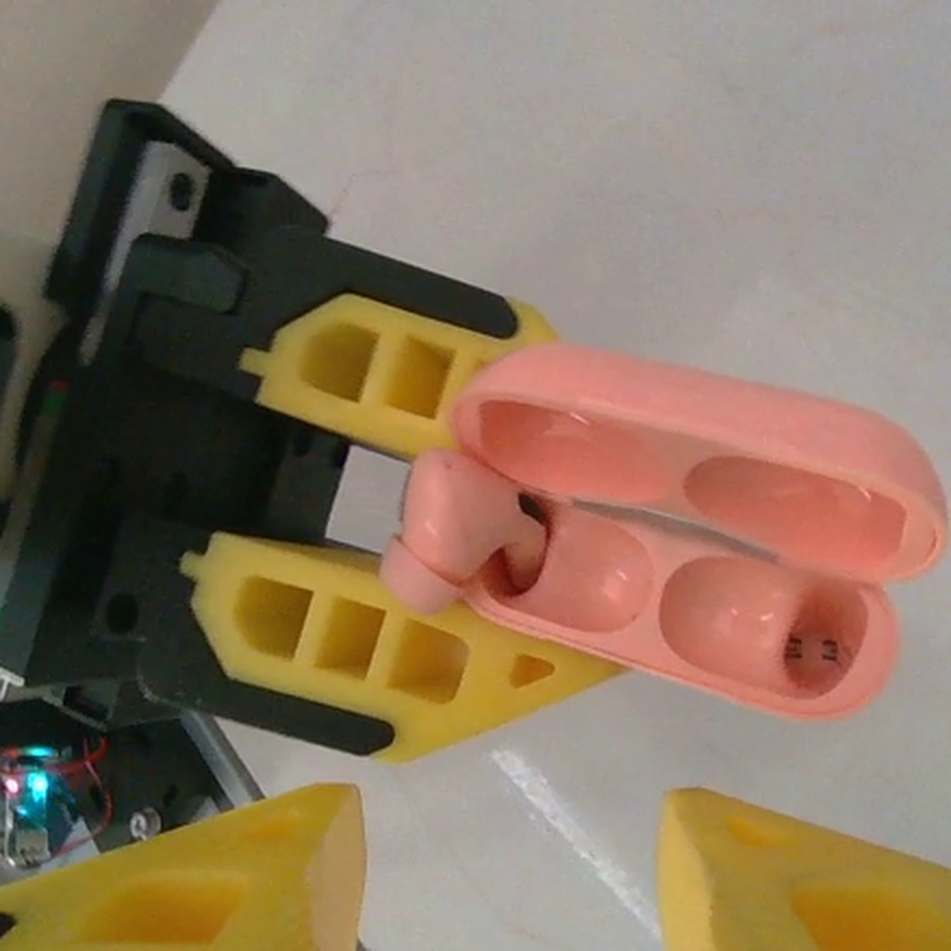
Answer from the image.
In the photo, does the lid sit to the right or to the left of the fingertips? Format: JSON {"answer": "right"}
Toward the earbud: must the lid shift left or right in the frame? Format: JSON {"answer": "left"}
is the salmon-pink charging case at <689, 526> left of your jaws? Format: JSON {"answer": false}
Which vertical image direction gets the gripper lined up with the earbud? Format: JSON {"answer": "up"}
